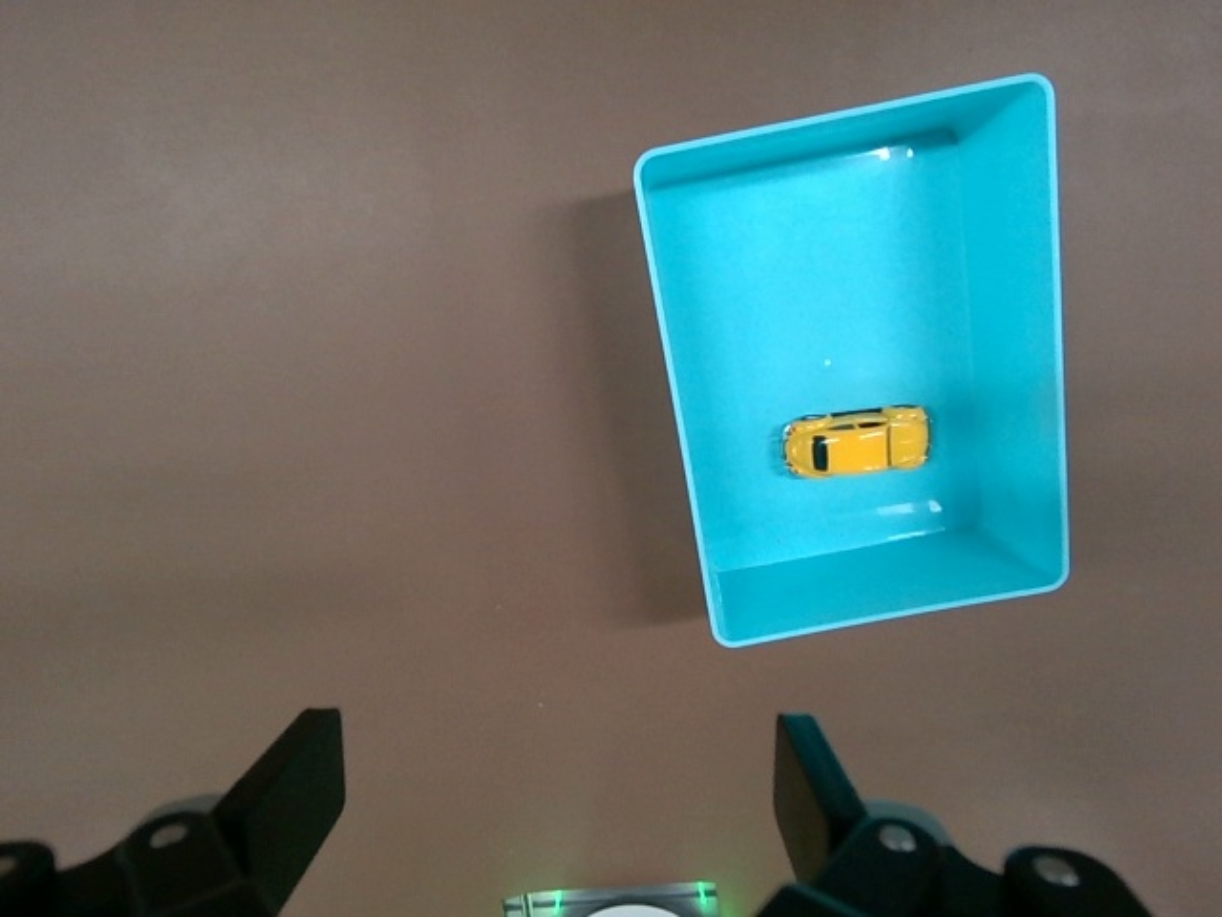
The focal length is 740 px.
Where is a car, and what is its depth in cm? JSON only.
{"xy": [856, 442], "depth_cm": 54.0}
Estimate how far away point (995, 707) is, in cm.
63.4
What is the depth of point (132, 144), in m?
0.52
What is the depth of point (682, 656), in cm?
62.2
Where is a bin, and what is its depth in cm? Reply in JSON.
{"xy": [841, 230], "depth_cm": 53.5}
